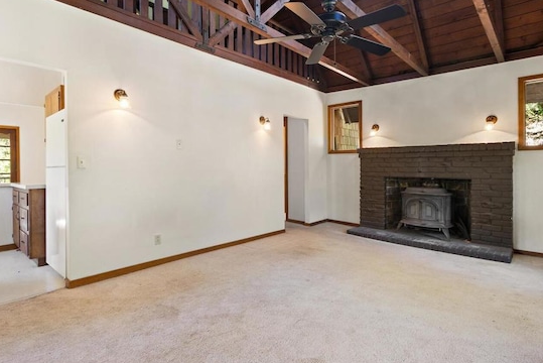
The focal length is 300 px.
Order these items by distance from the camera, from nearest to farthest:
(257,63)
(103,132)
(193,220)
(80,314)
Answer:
(80,314)
(103,132)
(193,220)
(257,63)

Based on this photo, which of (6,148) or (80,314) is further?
(6,148)

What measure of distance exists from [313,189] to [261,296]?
11.8 ft

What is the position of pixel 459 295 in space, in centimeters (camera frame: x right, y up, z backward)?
(178, -108, -294)

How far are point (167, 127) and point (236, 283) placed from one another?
6.65ft

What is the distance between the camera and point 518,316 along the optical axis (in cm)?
257

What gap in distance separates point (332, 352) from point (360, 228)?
368 cm

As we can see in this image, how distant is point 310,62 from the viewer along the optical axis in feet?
11.6

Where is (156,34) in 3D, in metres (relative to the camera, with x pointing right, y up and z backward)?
(-1.38, 1.76, -3.50)

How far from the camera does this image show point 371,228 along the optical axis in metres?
5.49

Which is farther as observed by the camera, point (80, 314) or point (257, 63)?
point (257, 63)

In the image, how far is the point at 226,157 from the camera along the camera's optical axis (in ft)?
14.4

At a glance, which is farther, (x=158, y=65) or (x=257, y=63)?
(x=257, y=63)

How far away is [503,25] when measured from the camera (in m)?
4.18

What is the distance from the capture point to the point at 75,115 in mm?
2932

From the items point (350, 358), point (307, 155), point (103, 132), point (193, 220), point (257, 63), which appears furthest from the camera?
point (307, 155)

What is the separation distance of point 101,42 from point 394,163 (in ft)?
15.2

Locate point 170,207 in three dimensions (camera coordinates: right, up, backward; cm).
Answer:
(-127, -32, -376)

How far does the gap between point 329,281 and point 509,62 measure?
4.11 m

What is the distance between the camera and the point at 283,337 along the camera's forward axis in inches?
87.1

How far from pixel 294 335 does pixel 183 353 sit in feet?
2.56

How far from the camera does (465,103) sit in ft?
15.7

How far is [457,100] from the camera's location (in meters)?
4.87
